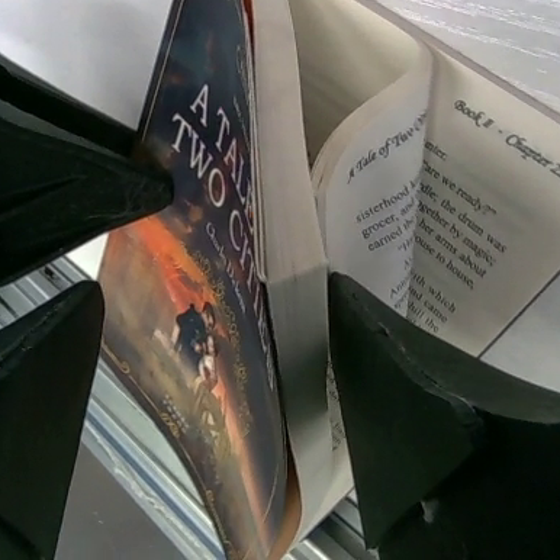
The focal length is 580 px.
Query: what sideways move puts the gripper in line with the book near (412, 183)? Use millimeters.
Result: right 56 mm
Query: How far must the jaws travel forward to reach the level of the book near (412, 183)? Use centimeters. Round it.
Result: 3 cm
